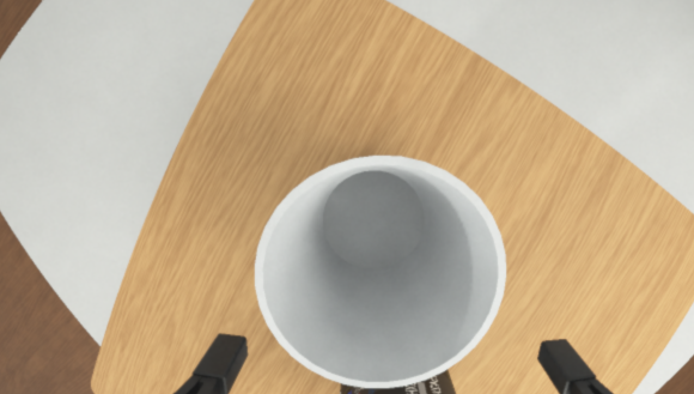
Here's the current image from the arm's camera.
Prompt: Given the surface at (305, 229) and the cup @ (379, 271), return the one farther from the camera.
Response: The cup @ (379, 271)

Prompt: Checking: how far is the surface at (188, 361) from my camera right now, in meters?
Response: 0.262 meters

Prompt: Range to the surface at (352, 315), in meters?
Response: 0.194 meters

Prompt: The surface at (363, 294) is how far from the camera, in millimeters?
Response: 214 millimeters

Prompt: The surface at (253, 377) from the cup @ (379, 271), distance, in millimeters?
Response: 117 millimeters

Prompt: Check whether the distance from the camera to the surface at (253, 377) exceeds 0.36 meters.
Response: No

